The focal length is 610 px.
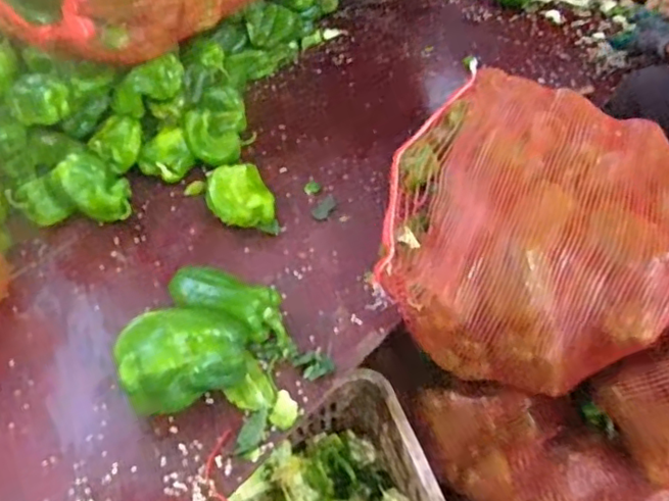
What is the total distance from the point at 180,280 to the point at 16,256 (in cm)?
29.2

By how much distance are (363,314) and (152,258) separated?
322 millimetres

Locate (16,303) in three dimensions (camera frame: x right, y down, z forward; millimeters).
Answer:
(-447, 73, 851)

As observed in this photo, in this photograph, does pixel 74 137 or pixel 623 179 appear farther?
pixel 74 137

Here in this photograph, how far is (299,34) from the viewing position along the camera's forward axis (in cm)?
132.4

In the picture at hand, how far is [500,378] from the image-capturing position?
0.766m

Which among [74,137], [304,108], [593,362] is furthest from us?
[304,108]

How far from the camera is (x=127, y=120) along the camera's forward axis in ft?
3.258

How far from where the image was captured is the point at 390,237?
827 millimetres

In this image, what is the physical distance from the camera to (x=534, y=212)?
0.772 metres

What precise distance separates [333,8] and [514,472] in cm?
108.8

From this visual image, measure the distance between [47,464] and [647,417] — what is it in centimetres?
67.7

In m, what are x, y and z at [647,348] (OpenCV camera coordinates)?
(0.354, 0.108, 0.728)

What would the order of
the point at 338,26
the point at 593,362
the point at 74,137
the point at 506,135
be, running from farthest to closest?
1. the point at 338,26
2. the point at 74,137
3. the point at 506,135
4. the point at 593,362

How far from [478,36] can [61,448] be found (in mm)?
1150

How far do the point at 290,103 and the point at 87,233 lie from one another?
18.61 inches

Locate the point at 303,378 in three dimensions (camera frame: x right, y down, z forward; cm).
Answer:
(-3.9, 15.2, 76.0)

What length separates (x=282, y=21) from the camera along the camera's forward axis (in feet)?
4.274

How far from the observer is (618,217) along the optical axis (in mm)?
757

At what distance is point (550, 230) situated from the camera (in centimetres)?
75.7

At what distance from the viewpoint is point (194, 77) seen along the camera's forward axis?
3.400 ft

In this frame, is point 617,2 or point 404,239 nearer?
point 404,239

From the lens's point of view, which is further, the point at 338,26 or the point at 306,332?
the point at 338,26
